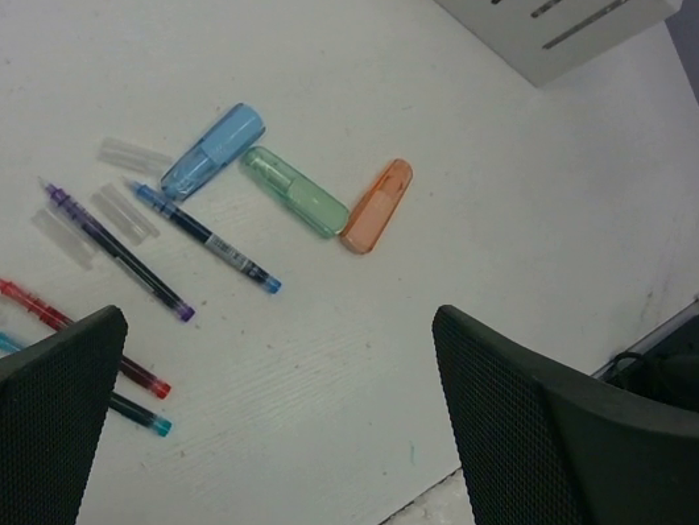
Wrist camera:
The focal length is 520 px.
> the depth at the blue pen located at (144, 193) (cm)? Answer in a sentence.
Relative to the camera, the blue pen located at (144, 193) sits at a depth of 32.1 cm.
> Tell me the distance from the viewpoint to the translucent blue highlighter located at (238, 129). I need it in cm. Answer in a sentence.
The translucent blue highlighter located at (238, 129) has a depth from the camera of 34.4 cm.
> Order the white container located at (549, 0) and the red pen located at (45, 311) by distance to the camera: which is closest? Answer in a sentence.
Looking at the white container located at (549, 0) and the red pen located at (45, 311), the camera sits closer to the red pen.
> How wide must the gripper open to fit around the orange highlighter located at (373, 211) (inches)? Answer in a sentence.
The orange highlighter located at (373, 211) is approximately 1.0 in in width.
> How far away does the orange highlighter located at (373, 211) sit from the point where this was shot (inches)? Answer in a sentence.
The orange highlighter located at (373, 211) appears at a camera distance of 14.8 in.
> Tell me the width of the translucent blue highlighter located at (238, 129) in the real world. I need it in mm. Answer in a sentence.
The translucent blue highlighter located at (238, 129) measures 23 mm across.
